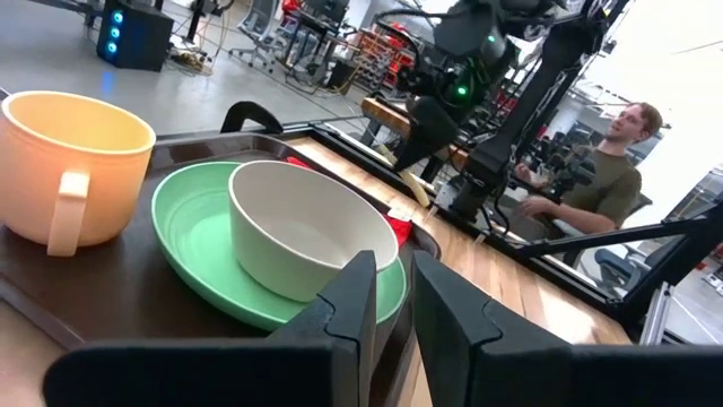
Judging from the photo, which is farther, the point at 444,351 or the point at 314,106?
the point at 314,106

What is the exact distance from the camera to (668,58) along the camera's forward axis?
12.994 feet

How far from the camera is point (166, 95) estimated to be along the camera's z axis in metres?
3.20

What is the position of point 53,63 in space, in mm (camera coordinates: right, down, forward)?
(-2342, -1080, 2734)

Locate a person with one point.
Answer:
(598, 170)

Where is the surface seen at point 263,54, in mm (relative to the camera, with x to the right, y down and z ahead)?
(-1405, -2137, 5121)

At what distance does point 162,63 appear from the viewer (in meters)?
3.55

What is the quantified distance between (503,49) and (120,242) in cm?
42.9

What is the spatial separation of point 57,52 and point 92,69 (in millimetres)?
281

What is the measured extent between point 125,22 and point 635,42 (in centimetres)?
523.2

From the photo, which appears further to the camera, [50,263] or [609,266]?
[609,266]

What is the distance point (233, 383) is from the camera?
35mm

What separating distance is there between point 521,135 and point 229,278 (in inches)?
23.28

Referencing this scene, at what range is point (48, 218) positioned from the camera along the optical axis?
0.785ft

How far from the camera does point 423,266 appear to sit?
0.308 ft

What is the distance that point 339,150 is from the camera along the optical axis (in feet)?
2.63

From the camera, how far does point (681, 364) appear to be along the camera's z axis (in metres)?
0.04

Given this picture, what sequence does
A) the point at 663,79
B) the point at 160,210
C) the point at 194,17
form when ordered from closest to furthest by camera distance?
1. the point at 160,210
2. the point at 663,79
3. the point at 194,17
